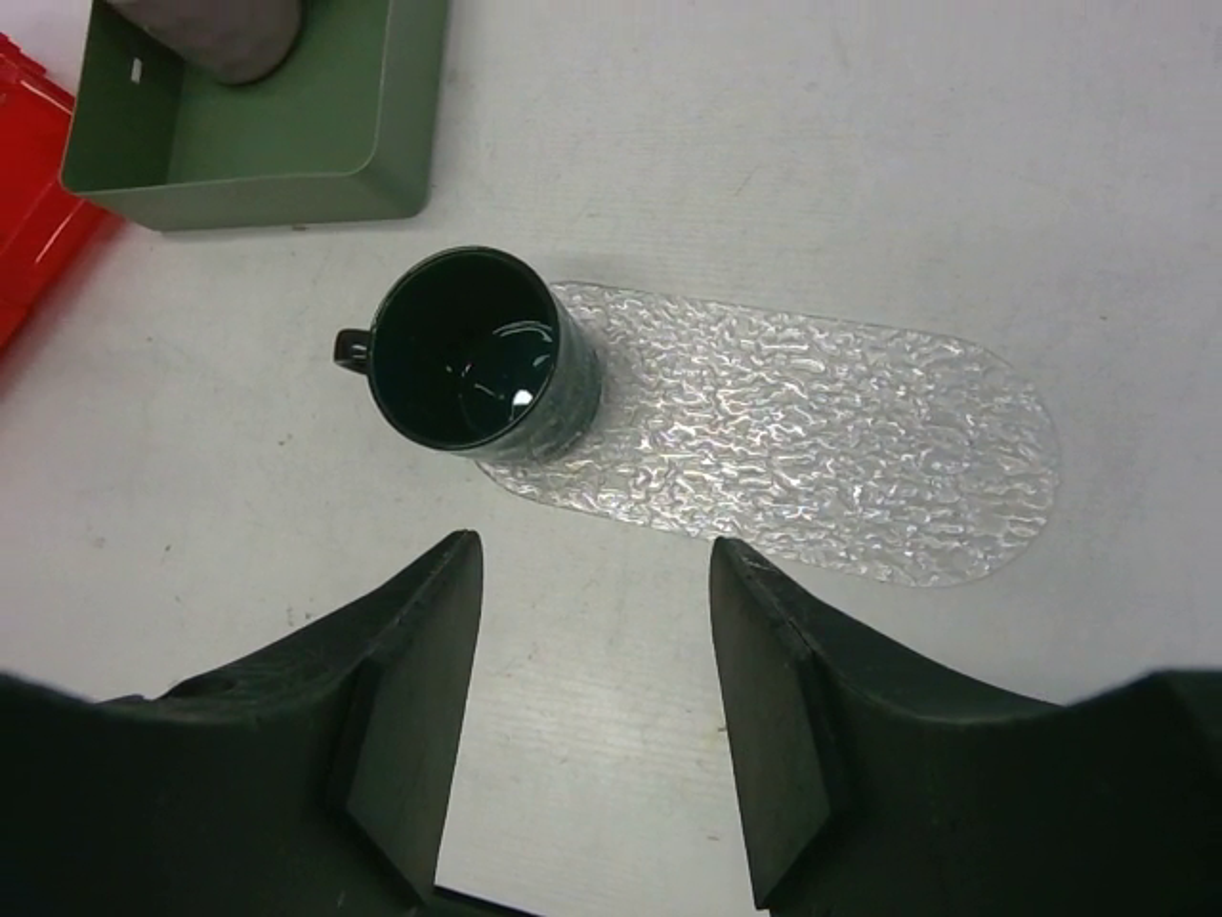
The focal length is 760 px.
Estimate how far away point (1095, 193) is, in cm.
34.1
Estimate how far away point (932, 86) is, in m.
0.37
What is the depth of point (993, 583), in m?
0.33
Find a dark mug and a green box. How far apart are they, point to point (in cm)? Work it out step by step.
Dark mug: at (478, 363), depth ≈ 39.6 cm
Green box: at (325, 142), depth ≈ 45.4 cm
Difference in the image plane ≈ 17.6 cm
Depth difference = 45.4 - 39.6 = 5.8 cm
Total distance = √(difference in the image plane² + depth difference²) = √(17.6² + 5.8²) = 18.5 cm
